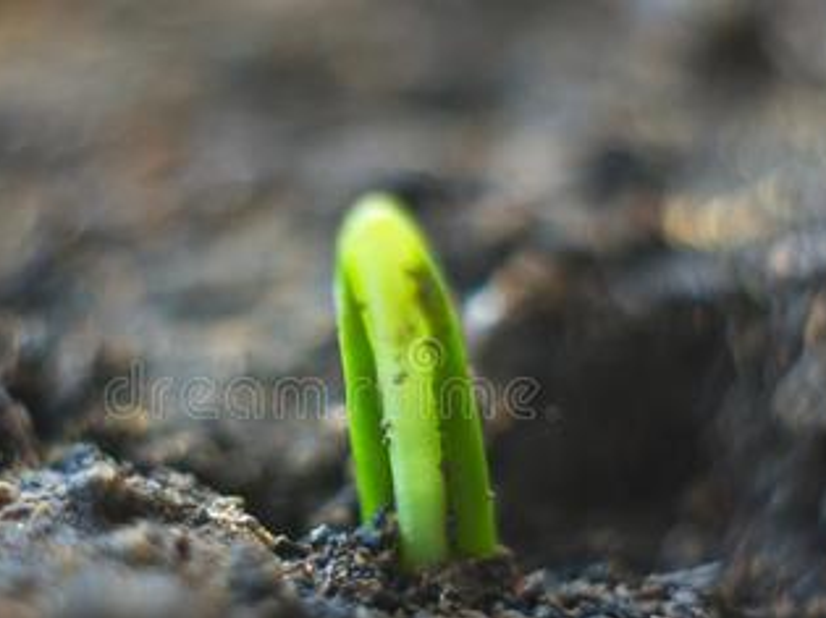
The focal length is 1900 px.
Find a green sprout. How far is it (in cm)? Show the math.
Position in the image: (410, 388)
Endpoints: (371, 195), (444, 559)
Span in the image = √((444 − 371)² + (559 − 195)²) = 371 px
Real span ≈ 1.9 cm
Depth = focal length × real span / span in the image = 1900 × 1.9 / 371 = 9.7 cm
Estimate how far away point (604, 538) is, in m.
0.117
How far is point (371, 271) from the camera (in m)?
0.099
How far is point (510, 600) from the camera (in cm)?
9.9
